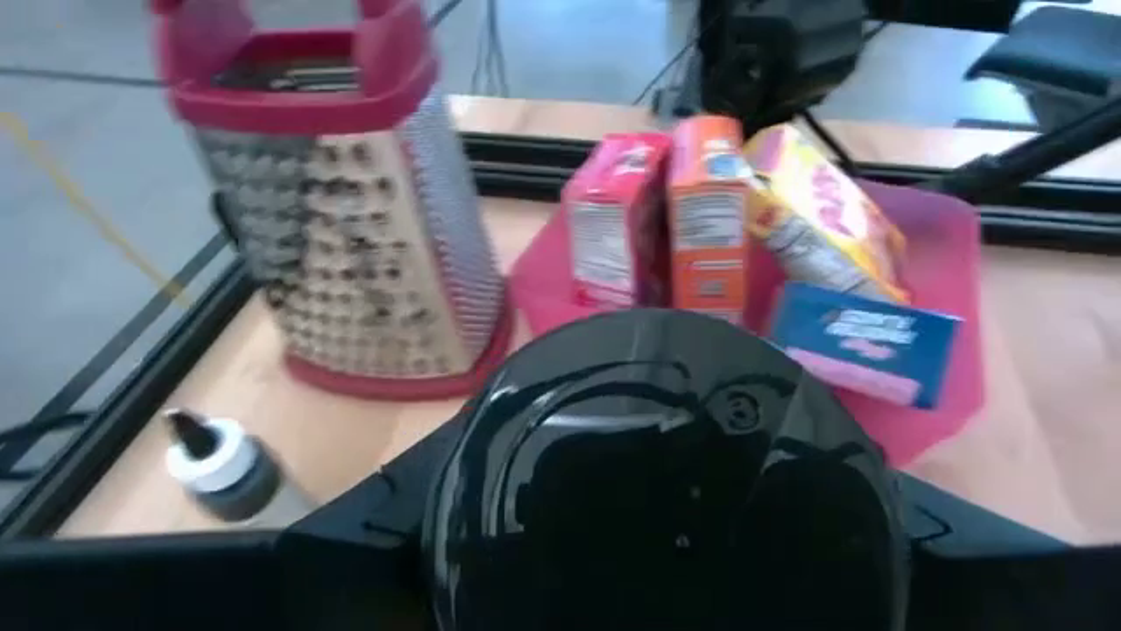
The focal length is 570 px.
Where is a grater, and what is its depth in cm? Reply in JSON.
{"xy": [321, 123], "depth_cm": 24.2}
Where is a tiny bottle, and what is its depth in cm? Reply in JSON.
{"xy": [228, 470], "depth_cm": 23.3}
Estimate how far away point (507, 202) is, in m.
0.502
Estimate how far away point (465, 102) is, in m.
0.626
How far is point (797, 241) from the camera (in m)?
0.331
